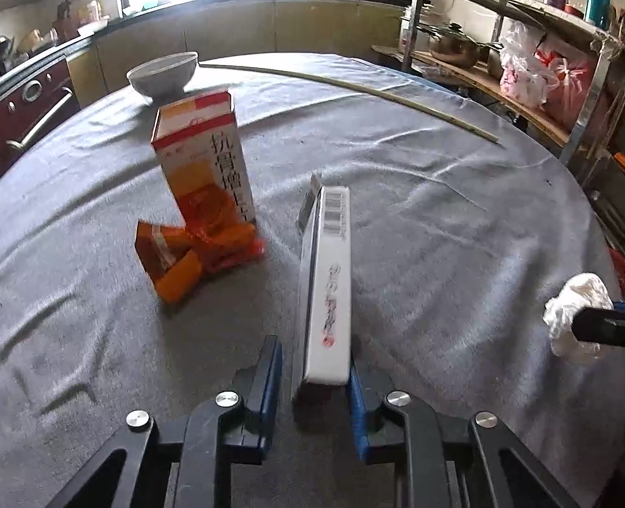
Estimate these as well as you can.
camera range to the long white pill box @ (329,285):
11.2cm
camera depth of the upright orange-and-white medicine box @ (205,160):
14.9cm
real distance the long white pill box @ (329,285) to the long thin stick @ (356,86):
37.3cm
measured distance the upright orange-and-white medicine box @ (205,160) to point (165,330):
9.7cm
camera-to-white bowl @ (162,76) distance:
32.5cm
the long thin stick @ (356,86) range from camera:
37.7cm
